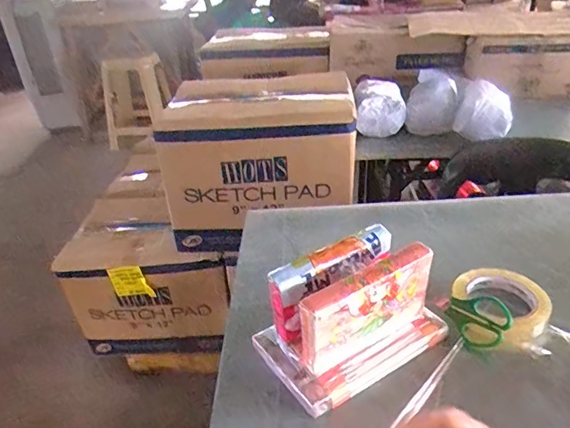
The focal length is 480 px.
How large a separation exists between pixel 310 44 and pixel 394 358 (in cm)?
184.8

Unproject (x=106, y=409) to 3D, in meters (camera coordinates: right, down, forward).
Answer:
(-0.597, 0.655, 1.601)

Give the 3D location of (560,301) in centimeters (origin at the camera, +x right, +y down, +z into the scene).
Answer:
(33.6, 10.6, 58.5)

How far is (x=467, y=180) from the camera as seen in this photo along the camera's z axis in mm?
1244

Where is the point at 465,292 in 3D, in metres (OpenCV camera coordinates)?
(0.222, 0.097, 0.588)

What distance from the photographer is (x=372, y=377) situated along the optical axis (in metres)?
0.496

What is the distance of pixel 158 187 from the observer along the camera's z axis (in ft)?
6.379

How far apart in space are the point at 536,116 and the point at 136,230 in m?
1.313

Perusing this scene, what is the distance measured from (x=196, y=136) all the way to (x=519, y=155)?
0.817 metres

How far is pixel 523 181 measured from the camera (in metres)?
1.261

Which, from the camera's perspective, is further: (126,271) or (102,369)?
(102,369)

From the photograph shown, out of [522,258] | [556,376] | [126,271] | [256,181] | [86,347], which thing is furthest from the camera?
[86,347]

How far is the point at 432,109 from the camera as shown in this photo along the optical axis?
1354 mm

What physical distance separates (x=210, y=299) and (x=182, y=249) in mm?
164

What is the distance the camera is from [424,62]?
1800 mm

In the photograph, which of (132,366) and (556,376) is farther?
(132,366)

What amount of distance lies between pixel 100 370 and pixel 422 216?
50.21 inches

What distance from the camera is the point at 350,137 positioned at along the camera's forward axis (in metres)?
1.171

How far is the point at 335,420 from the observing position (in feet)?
1.564

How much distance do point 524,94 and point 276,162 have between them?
998 millimetres

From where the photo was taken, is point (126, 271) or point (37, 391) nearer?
point (126, 271)

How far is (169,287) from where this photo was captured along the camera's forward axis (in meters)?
1.371

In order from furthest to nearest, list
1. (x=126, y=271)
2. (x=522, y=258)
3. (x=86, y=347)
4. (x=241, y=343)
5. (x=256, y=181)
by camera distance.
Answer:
(x=86, y=347) → (x=126, y=271) → (x=256, y=181) → (x=522, y=258) → (x=241, y=343)
